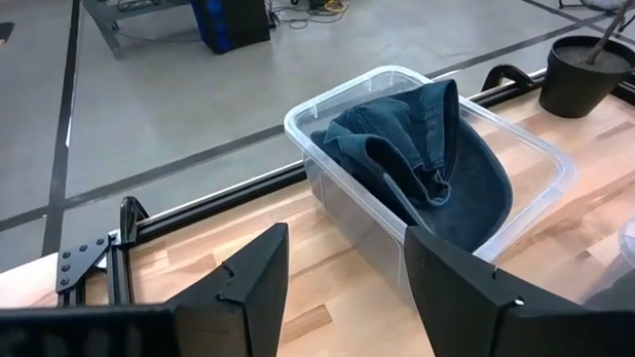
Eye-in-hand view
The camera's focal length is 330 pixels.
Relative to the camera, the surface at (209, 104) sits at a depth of 7.1 feet.
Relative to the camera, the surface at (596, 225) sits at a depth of 1.4 feet.
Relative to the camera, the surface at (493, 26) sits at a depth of 8.8 feet.
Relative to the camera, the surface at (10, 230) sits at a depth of 5.2 feet.
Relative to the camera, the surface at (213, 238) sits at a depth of 1.5 feet.
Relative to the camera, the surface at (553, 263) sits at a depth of 1.3 feet.
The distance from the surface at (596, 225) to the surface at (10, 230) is 7.1 feet.
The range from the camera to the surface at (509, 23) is 8.9 feet.
